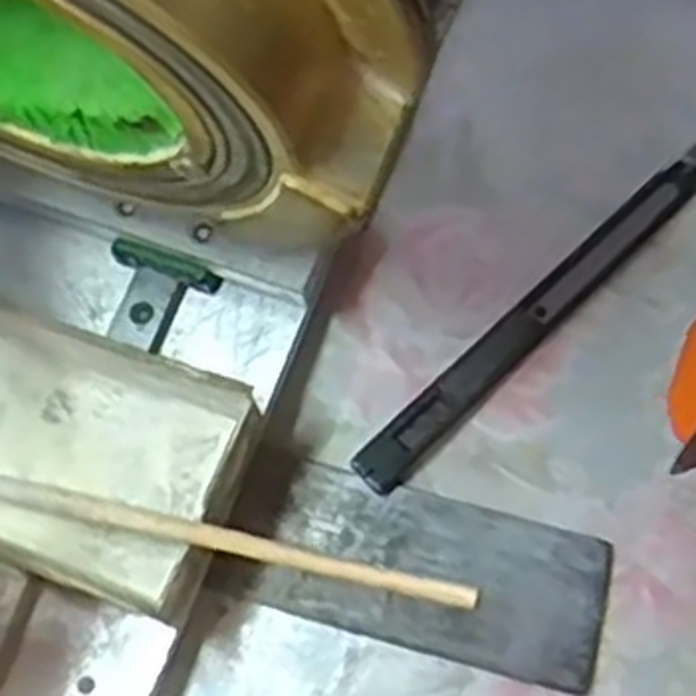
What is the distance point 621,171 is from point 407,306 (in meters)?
0.073

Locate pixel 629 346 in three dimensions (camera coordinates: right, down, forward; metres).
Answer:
(0.077, -0.001, 0.318)

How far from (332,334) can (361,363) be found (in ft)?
0.038

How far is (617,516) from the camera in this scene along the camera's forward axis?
305 mm

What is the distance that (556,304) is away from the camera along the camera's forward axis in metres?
0.317

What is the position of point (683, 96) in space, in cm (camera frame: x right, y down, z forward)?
(9.8, -7.4, 33.5)

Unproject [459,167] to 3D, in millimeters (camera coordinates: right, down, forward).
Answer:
(32, -51, 328)

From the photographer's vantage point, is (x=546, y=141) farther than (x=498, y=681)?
Yes

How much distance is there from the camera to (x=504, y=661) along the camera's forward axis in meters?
0.295

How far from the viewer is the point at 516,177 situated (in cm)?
32.9

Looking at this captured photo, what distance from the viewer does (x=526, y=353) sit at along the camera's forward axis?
0.314 metres

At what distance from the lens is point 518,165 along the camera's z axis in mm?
330

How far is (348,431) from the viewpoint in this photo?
1.033 ft

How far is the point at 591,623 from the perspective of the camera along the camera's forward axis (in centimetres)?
29.5

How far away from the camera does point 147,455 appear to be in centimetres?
29.1

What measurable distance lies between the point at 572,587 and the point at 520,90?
14.0 centimetres

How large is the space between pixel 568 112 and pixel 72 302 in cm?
14.9

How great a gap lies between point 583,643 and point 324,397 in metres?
0.091
